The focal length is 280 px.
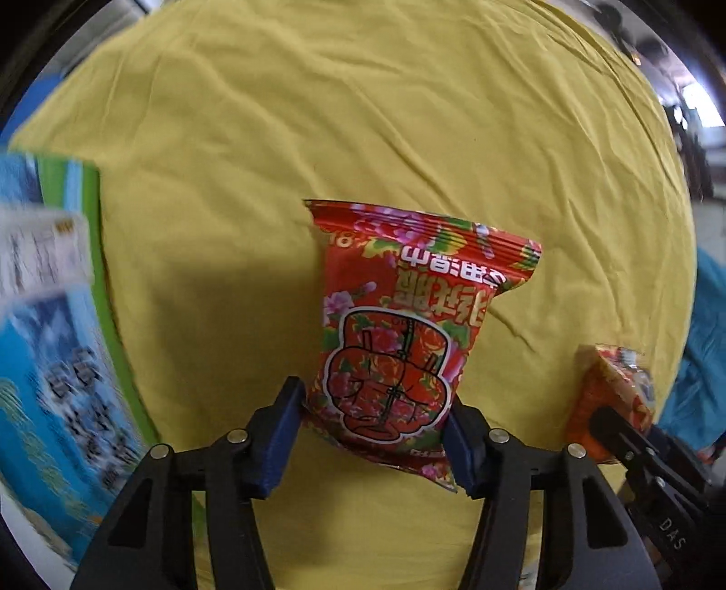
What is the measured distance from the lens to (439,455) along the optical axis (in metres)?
0.09

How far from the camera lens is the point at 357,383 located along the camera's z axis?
0.287 feet

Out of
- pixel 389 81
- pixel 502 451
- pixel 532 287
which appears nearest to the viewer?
pixel 502 451

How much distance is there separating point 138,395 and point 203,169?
11.5 cm

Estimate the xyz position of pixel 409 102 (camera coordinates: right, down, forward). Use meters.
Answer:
(0.018, -0.082, 0.089)

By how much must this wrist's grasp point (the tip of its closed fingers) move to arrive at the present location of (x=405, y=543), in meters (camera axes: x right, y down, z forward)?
(0.030, 0.134, 0.015)

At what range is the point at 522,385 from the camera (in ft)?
0.40

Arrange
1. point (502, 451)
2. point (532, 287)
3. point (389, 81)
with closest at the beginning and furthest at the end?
point (502, 451), point (389, 81), point (532, 287)

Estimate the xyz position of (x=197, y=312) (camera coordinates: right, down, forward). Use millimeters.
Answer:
(-70, 2, 102)

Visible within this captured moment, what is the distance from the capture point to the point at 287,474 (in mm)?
124

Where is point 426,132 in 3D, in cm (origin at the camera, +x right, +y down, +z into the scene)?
(2.5, -7.0, 9.3)

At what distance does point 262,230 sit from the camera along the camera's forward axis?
0.319 ft

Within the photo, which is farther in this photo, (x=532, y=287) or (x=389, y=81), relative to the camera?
(x=532, y=287)

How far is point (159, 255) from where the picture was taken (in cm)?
9.4

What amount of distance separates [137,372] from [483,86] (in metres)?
0.22

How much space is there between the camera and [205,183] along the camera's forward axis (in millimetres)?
89

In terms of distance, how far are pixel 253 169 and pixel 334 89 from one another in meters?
0.04

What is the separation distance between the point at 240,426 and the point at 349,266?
0.313 feet

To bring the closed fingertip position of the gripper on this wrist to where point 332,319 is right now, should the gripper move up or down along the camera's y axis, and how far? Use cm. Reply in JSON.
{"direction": "up", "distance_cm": 3.1}

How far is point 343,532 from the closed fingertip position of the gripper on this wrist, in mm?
113

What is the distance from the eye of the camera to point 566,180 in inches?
3.86

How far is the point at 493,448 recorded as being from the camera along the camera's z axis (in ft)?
0.22

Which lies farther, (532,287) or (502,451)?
(532,287)

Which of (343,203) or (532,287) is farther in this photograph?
(532,287)

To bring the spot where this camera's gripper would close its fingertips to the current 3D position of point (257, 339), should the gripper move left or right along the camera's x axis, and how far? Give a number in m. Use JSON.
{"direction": "left", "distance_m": 0.043}

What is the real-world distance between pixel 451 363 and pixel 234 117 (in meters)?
0.12

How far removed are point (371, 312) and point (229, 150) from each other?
0.272ft
